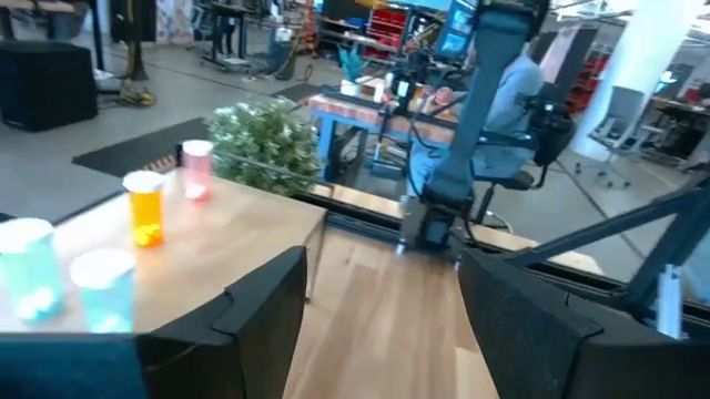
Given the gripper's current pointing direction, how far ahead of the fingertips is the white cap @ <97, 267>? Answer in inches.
2.9
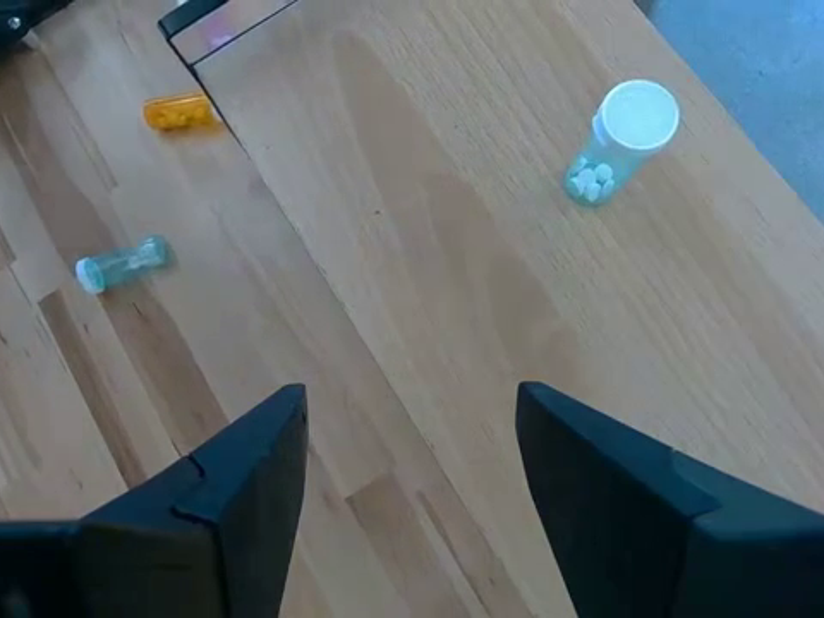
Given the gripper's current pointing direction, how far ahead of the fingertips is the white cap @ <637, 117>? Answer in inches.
4.2
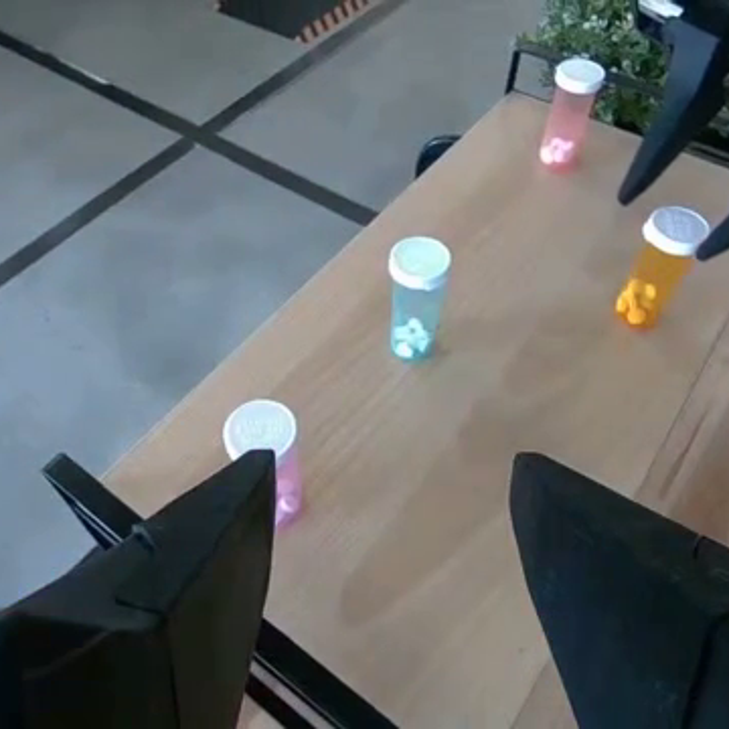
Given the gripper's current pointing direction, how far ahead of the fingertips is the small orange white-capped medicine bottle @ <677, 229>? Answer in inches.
7.2
